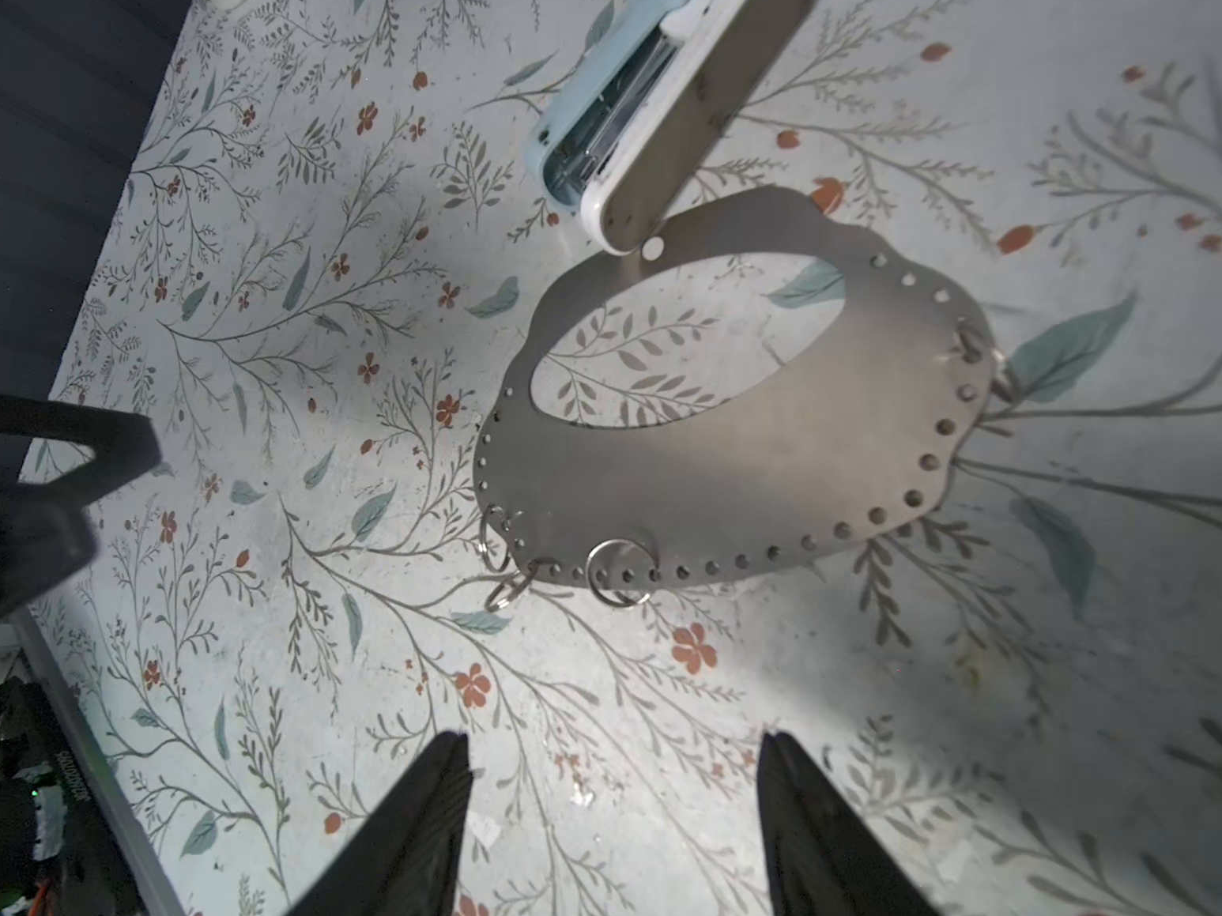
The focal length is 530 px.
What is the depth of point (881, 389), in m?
0.150
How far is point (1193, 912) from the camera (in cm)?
10.9
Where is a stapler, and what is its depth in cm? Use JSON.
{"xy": [654, 92], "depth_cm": 16.6}
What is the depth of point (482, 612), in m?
0.202
